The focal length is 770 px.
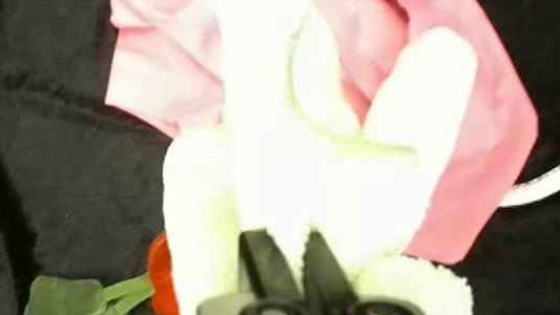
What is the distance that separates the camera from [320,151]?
0.569ft

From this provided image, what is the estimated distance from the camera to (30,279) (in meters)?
0.61

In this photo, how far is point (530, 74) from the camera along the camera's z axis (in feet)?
1.89

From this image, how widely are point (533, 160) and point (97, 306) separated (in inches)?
12.93

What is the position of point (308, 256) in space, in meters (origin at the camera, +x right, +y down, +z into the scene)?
(0.005, 0.020, 0.161)

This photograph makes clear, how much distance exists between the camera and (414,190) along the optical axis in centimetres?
17.7

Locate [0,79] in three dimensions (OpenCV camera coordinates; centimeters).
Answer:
(-22.8, -6.5, 60.5)

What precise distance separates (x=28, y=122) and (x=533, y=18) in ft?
1.25

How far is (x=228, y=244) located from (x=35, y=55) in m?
0.48

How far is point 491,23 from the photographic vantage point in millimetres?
575

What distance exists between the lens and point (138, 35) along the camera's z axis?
0.59 m

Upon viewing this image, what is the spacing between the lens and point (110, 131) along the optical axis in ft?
1.97

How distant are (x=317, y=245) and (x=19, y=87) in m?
0.50

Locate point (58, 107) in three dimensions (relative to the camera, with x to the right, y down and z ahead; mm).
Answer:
(-178, -41, 602)

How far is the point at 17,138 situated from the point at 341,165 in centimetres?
49.0

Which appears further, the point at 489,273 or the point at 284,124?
the point at 489,273

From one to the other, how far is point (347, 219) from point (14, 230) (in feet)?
1.63

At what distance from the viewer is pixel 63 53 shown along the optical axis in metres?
0.60

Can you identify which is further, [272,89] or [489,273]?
[489,273]

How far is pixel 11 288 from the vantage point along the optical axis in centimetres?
60.6
